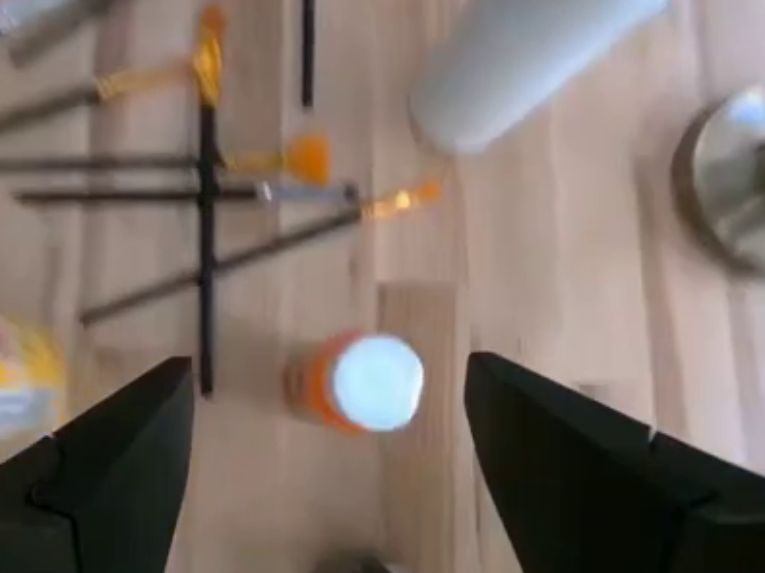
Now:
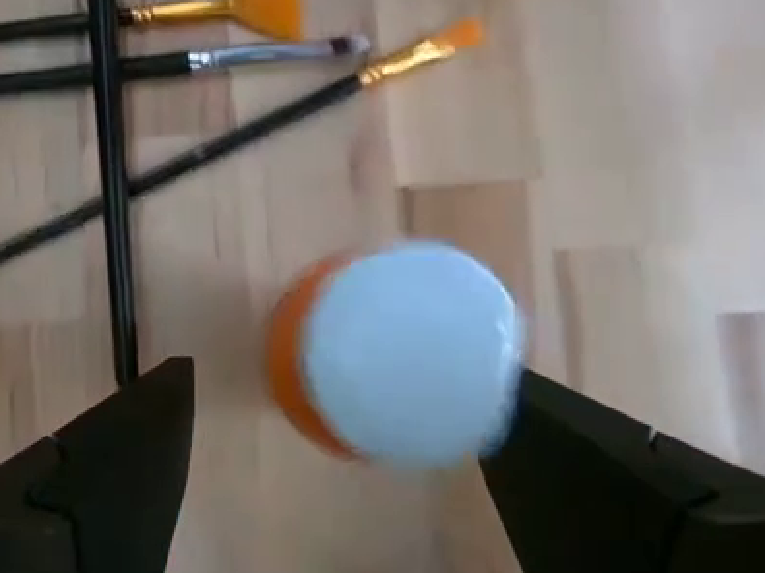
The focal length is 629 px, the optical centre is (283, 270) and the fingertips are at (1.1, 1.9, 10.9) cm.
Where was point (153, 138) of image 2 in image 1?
[228, 238]
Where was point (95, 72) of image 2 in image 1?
[201, 194]
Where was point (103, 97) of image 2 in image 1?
[203, 212]
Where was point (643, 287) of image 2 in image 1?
[524, 358]
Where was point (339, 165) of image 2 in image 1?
[343, 265]
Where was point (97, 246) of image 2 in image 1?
[191, 302]
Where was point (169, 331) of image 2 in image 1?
[226, 362]
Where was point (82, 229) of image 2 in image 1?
[180, 291]
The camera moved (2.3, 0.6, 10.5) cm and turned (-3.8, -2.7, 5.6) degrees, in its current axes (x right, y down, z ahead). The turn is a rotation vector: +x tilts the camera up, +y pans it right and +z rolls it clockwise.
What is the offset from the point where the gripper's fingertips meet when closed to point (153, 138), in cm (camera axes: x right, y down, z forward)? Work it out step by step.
Same point in image 1: (228, 238)
Lens distortion: small
Without the rotation = (228, 238) rotated by (3.8, 2.7, -5.6) degrees = (253, 200)
Parallax in x = 253 - 153 = 100 px
Pixels from centre = 253 - 283 = -30 px
Depth = (focal length * move right - pixels from centre * move ahead) / parallax = (629 * 2.3 - (-30) * 10.5) / 100 = (1446.7 - (-315)) / 100 = 1761.7 / 100 = 17.6 cm
Right of the camera = (x - centre x) * depth / focal length = (153 - 283) * 17.6 / 629 = -3.6 cm
Down from the camera = (y - centre y) * depth / focal length = (138 - 270) * 17.6 / 629 = -3.7 cm
Offset = (right, down, depth) - fingertips = (-3.6, -3.7, 17.6) - (1.1, 1.9, 10.9) = (-4.7, -5.6, 6.7) cm
If I closed now, would that point be between the fingertips? no
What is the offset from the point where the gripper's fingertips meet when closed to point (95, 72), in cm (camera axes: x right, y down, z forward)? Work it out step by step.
Same point in image 1: (201, 194)
Lens distortion: small
Without the rotation = (201, 194) rotated by (3.8, 2.7, -5.6) degrees = (221, 159)
Parallax in x = 221 - 95 = 126 px
Pixels from centre = 221 - 283 = -62 px
Depth = (focal length * move right - pixels from centre * move ahead) / parallax = (629 * 2.3 - (-62) * 10.5) / 126 = (1446.7 - (-651)) / 126 = 2097.7 / 126 = 16.6 cm
Right of the camera = (x - centre x) * depth / focal length = (95 - 283) * 16.6 / 629 = -5.0 cm
Down from the camera = (y - centre y) * depth / focal length = (72 - 270) * 16.6 / 629 = -5.2 cm
Offset = (right, down, depth) - fingertips = (-5.0, -5.2, 16.6) - (1.1, 1.9, 10.9) = (-6.1, -7.1, 5.7) cm
If I closed now, would that point be between the fingertips? no
